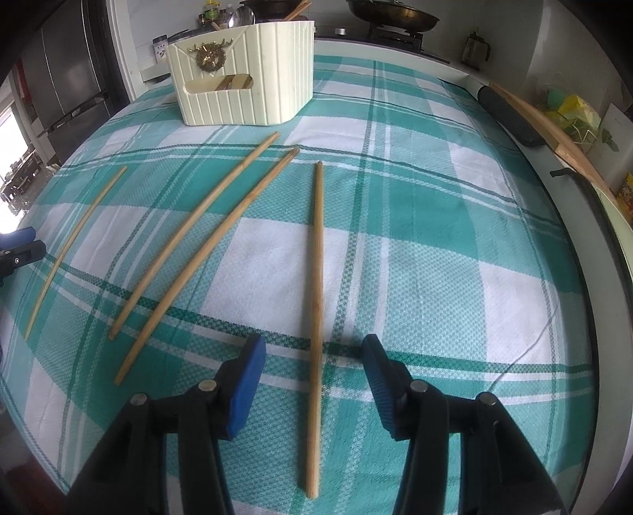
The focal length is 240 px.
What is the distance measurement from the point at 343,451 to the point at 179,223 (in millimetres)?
186

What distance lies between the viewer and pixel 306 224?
164 millimetres

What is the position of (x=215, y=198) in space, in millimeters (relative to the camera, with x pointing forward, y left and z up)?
(176, 77, 60)

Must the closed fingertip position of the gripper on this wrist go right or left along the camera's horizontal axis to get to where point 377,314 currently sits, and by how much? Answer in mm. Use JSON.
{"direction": "right", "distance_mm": 35}

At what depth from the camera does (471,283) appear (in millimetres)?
142

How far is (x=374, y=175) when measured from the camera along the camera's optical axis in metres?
0.19

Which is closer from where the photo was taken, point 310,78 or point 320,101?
point 310,78

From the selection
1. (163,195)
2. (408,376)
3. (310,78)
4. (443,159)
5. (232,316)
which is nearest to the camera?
(408,376)

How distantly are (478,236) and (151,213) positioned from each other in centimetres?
27.4

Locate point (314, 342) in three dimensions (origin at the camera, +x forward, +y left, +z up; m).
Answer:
(0.124, -0.001, -0.036)

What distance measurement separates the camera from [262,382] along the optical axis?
4.50 inches

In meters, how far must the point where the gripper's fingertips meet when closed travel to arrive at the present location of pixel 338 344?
0.01

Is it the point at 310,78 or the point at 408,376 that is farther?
the point at 310,78

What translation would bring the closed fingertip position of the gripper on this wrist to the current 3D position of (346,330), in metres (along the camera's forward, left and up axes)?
(0.000, -0.017, 0.006)

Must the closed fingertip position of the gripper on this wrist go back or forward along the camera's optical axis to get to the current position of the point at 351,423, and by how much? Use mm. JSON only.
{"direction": "back", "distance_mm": 25}

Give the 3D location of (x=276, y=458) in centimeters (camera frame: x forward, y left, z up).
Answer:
(9.4, 1.8, -9.1)

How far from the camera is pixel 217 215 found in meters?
0.17

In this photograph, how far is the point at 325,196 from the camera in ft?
0.58

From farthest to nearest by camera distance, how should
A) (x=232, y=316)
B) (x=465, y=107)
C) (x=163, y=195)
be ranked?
(x=465, y=107) → (x=163, y=195) → (x=232, y=316)

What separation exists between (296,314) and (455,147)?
27.3 centimetres

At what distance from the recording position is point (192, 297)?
0.14m

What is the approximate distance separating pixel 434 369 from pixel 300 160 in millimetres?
193

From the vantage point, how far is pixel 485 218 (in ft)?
0.57

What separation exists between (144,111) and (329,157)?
1.400 ft

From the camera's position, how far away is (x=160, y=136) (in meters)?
0.24

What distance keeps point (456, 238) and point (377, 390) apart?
5.22 inches

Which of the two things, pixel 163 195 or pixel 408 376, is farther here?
pixel 163 195
